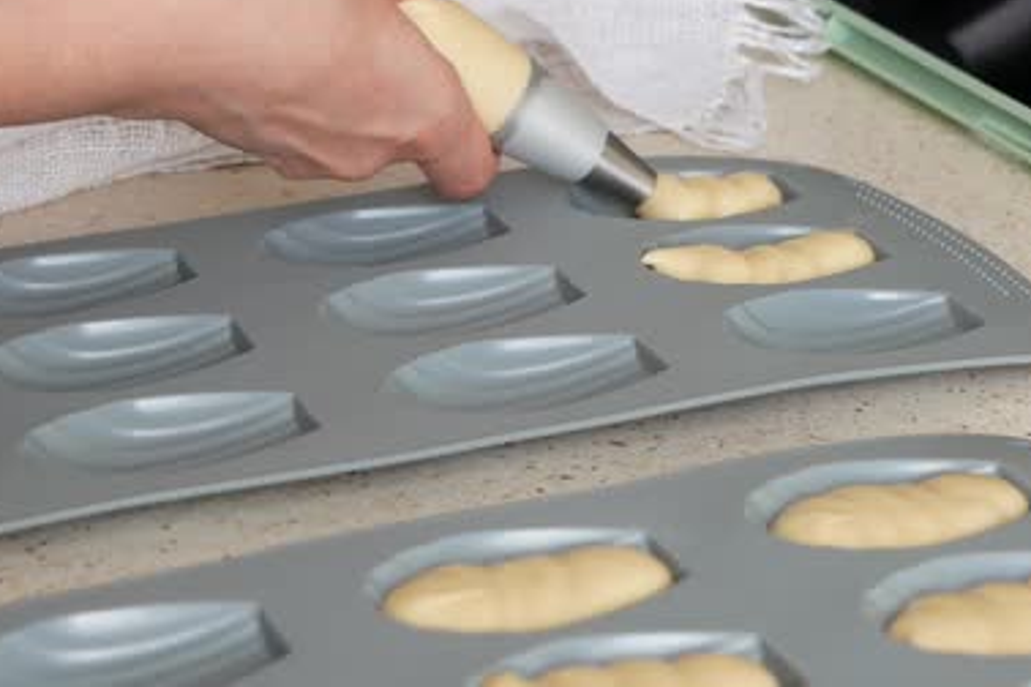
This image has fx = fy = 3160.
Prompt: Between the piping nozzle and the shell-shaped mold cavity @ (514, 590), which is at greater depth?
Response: the piping nozzle

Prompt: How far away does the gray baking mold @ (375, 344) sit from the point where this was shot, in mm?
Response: approximately 739 mm

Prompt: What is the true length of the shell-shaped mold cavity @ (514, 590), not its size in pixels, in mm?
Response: approximately 65 mm

